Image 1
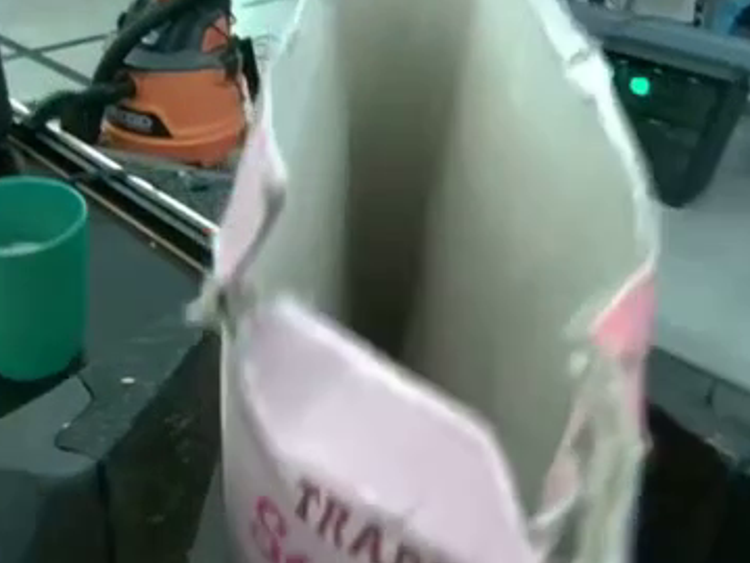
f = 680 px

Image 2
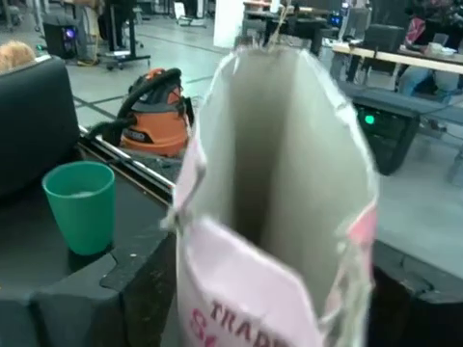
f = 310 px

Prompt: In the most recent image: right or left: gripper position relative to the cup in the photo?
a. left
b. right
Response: b

